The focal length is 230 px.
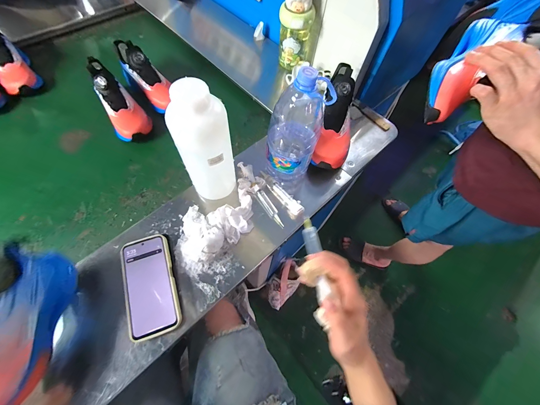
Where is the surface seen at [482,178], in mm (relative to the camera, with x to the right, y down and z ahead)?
(460, -53, 508)

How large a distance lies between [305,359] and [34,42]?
1.528m

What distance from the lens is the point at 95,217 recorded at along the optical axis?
523 millimetres

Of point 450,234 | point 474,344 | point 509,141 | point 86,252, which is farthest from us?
point 474,344

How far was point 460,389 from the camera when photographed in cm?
100.1

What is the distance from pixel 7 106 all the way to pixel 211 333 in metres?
0.822

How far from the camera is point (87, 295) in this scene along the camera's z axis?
1.446 feet

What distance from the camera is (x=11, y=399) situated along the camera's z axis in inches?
11.66

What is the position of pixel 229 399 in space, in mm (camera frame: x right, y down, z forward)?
(-76, 362, 430)

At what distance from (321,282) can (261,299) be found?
888 mm

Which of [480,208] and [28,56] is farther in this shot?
[28,56]

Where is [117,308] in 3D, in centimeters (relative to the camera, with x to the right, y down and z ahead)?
(-30.2, 20.9, 46.0)

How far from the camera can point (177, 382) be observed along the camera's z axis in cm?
46.4

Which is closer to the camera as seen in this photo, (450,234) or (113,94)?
(113,94)

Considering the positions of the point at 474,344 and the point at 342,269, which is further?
the point at 474,344

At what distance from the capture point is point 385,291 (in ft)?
3.875

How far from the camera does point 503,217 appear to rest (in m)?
0.539

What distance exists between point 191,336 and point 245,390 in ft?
0.471

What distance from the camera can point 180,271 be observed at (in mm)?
447

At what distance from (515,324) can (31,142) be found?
2.150 metres

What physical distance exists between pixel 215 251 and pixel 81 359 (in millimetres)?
304

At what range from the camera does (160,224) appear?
491 millimetres

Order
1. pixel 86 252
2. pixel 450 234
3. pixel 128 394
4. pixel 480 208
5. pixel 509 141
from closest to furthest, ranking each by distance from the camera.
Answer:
pixel 509 141 < pixel 128 394 < pixel 86 252 < pixel 480 208 < pixel 450 234
